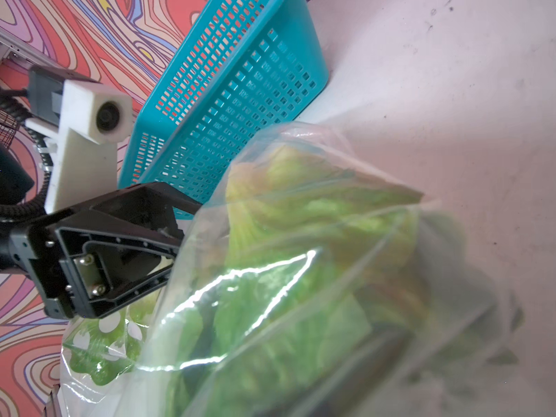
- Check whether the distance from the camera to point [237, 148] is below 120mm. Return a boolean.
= False
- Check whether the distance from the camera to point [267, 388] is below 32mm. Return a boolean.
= False
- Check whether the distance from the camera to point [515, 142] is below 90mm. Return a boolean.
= False
